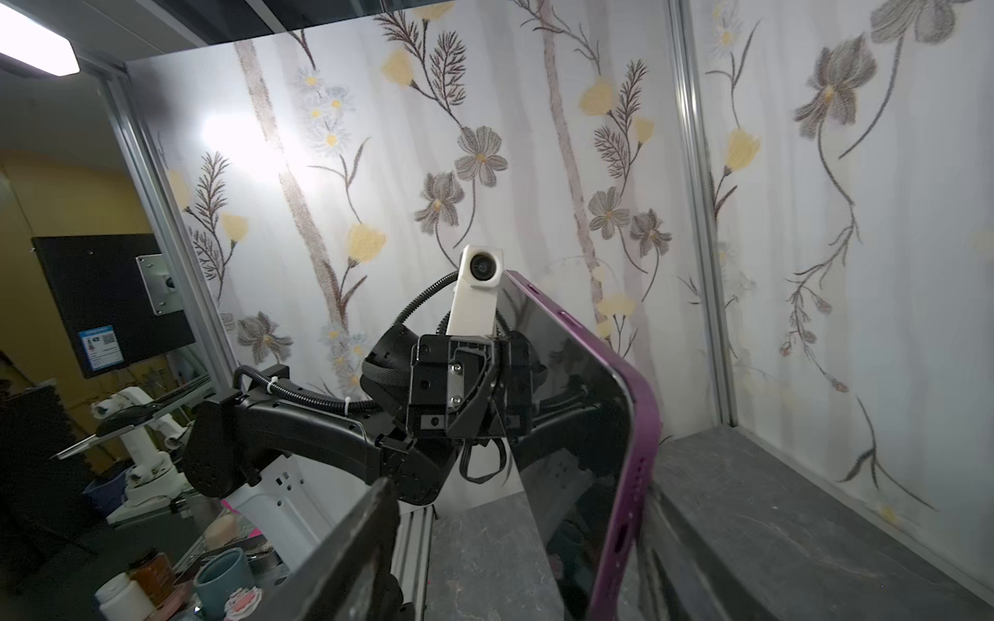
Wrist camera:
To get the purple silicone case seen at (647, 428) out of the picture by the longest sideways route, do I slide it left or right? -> Left
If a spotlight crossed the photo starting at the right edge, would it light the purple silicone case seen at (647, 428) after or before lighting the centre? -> Before
